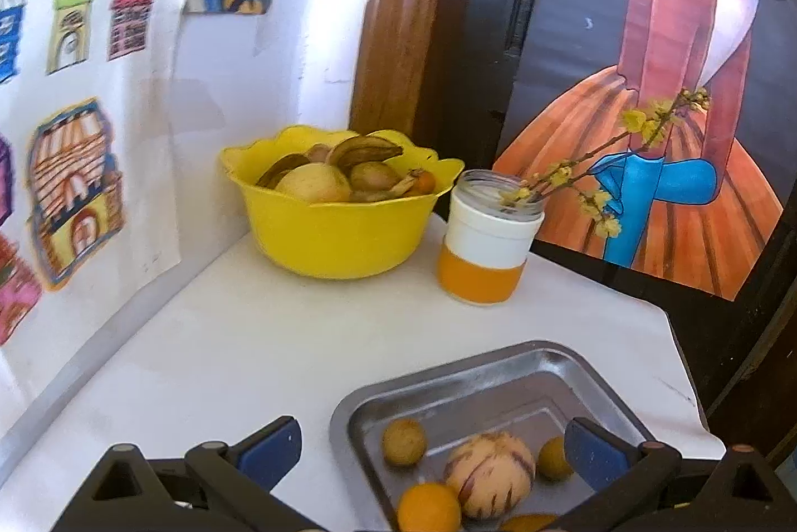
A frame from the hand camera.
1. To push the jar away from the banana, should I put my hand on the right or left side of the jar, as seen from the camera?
left
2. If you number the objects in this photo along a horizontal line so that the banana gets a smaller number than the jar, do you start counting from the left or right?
left
